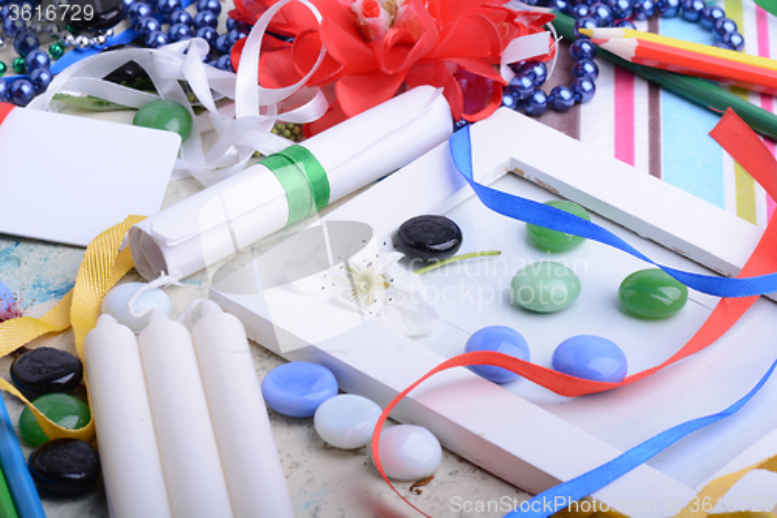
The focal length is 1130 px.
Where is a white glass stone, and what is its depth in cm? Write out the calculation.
Pixel: (140, 305)
Edge pixels: (100, 307), (170, 304)
Span in pixels = √((170 − 100)² + (307 − 304)²) = 70 px
True span ≈ 1.9 cm
Distance from the camera = focal length × true span / span in pixels = 1130 × 1.9 / 70 = 30.7 cm
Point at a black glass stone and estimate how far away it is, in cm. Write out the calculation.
Pixel: (47, 372)
Edge pixels: (11, 374), (83, 369)
Span in pixels = √((83 − 11)² + (374 − 369)²) = 72 px
True span ≈ 1.9 cm
Distance from the camera = focal length × true span / span in pixels = 1130 × 1.9 / 72 = 29.8 cm
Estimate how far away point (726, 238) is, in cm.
32.9
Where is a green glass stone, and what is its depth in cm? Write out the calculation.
Pixel: (55, 413)
Edge pixels: (19, 430), (84, 403)
Span in pixels = √((84 − 19)² + (430 − 403)²) = 70 px
True span ≈ 1.8 cm
Distance from the camera = focal length × true span / span in pixels = 1130 × 1.8 / 70 = 29.1 cm
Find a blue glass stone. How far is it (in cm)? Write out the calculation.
Pixel: (591, 358)
Edge pixels: (554, 352), (627, 366)
Span in pixels = √((627 − 554)² + (366 − 352)²) = 74 px
True span ≈ 1.9 cm
Distance from the camera = focal length × true span / span in pixels = 1130 × 1.9 / 74 = 29.0 cm
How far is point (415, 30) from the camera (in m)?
0.371
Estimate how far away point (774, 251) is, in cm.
32.1
